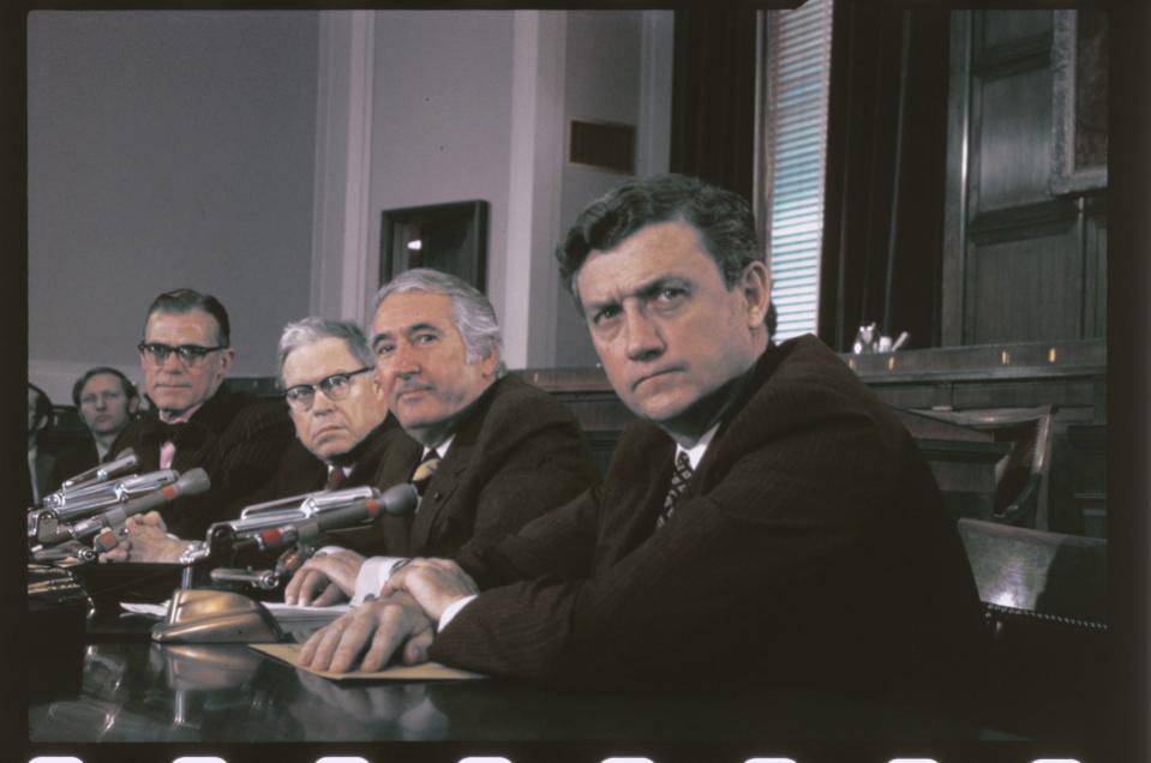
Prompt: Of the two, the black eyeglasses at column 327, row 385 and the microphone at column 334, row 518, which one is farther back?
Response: black eyeglasses

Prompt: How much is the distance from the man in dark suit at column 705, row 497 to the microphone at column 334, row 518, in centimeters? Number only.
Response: 45.3

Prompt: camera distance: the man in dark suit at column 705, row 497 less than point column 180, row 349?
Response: yes

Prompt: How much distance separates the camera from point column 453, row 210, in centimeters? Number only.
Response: 265.6

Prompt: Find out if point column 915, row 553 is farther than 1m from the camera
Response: yes

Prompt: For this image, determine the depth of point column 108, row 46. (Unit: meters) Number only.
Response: 2.366

